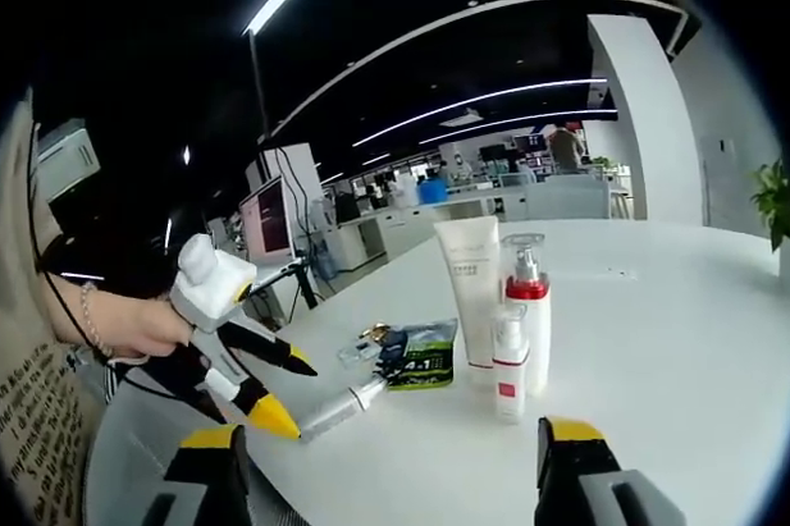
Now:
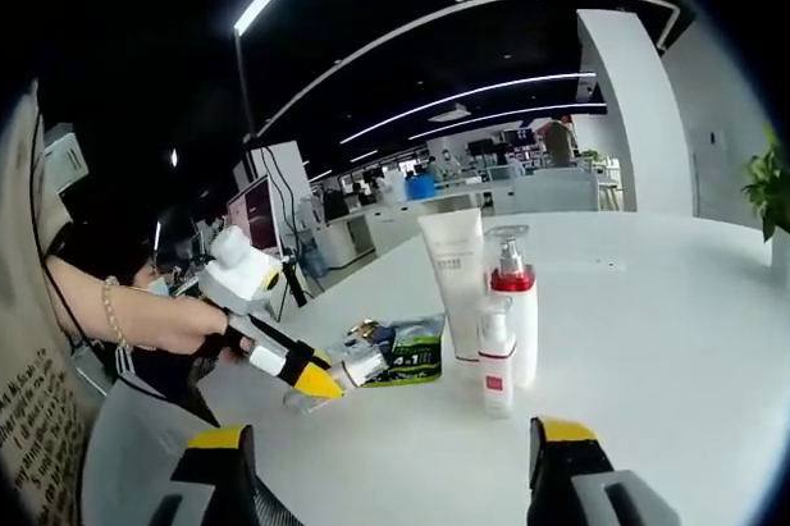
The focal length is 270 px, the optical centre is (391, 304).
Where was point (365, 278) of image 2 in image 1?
[376, 281]
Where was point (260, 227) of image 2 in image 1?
[272, 227]
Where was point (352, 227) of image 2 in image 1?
[363, 230]
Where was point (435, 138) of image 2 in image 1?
[447, 143]
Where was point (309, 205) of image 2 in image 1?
[320, 207]
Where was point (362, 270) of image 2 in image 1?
[373, 274]
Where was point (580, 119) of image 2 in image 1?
[591, 125]
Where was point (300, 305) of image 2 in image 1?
[310, 307]
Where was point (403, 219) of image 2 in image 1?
[415, 223]
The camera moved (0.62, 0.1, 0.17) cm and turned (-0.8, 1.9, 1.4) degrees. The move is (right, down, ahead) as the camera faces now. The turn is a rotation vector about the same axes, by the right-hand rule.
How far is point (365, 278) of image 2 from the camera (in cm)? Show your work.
Match in image 1: (376, 281)
Lens distortion: small
Without the rotation = (376, 281) rotated by (0.8, -1.9, -1.4) degrees = (366, 278)
Parallax in x = 366 - 365 = 1 px, too small to triangulate
Depth by eye: about 75.3 cm
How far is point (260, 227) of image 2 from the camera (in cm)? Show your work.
Match in image 1: (272, 227)
Lens distortion: too large to triangulate
Depth by eye: about 67.5 cm
